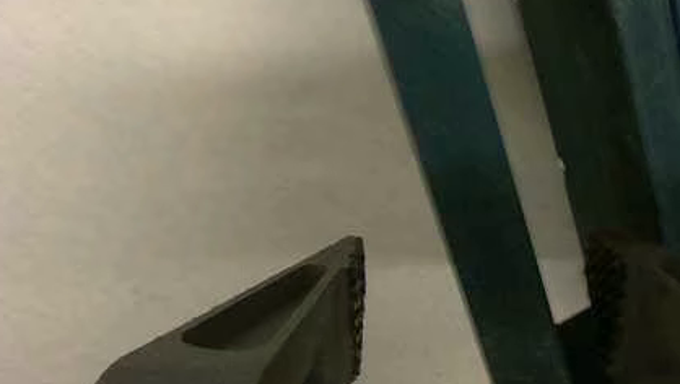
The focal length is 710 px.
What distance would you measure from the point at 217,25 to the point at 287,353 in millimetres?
132

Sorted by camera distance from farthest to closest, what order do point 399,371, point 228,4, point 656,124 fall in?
point 399,371
point 228,4
point 656,124

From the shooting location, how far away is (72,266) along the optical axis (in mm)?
227

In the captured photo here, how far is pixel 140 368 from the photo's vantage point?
87 mm

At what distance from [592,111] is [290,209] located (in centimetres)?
11.1

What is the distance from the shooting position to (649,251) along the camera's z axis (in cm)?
11.7

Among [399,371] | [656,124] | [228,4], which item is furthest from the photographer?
[399,371]

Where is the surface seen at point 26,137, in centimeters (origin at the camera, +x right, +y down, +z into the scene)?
(-8.8, -1.6, 21.2)

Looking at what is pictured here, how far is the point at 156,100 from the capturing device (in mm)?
208

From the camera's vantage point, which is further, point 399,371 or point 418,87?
point 399,371

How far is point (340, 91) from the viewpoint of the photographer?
0.679 feet

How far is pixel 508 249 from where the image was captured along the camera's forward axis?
0.12 meters

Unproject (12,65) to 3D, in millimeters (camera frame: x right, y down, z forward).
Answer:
(-90, -35, 205)

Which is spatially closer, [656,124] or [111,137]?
[656,124]

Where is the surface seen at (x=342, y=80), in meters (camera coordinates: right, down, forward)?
(0.001, -0.033, 0.206)

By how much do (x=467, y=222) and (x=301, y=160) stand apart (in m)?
0.10

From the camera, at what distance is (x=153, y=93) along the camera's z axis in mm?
208

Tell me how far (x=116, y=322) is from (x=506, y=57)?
0.15 m

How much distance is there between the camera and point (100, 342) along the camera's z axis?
238mm

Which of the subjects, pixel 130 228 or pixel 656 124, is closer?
pixel 656 124

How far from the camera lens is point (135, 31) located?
0.20 m

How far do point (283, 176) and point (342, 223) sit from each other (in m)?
0.02

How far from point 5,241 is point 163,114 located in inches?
2.45
